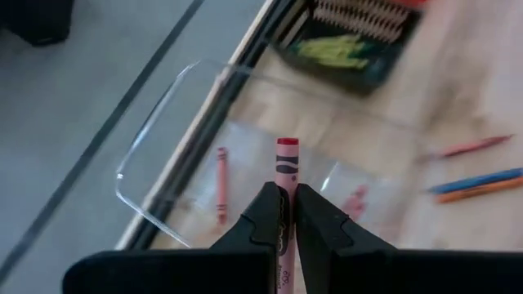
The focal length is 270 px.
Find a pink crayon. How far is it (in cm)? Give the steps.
Location: (222, 151)
Edges: (221, 224), (223, 148)
Size in pixels = √((223 − 221)² + (224 − 148)²) = 76 px
True size ≈ 9.1 cm
Depth = focal length × true size ÷ size in pixels = 270 × 9.1 ÷ 76 = 32.3 cm
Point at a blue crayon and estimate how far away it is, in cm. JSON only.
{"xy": [502, 175], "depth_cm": 25.9}
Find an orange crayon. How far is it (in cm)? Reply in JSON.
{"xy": [449, 197], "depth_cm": 26.2}
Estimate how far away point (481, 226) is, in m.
0.254
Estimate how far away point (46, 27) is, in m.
1.701
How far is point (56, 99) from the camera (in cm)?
164.1
